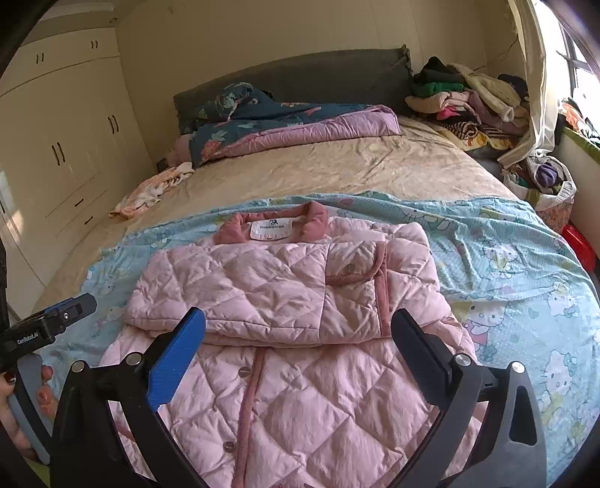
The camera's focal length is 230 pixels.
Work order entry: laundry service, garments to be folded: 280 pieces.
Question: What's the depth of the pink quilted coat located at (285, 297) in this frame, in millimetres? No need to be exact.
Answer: about 272 mm

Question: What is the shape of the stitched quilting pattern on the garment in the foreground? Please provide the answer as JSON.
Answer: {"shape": "diamond"}

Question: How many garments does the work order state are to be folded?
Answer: The work order states that 280 pieces are to be folded.

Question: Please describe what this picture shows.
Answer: A pink quilted jacket lies partly folded on a blue cartoon-print sheet on a bed, with gripper jaws in the foreground, white cupboards to the left and a pile of clothes at the far right corner.

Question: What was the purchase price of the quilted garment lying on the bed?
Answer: The photo cannot show this.

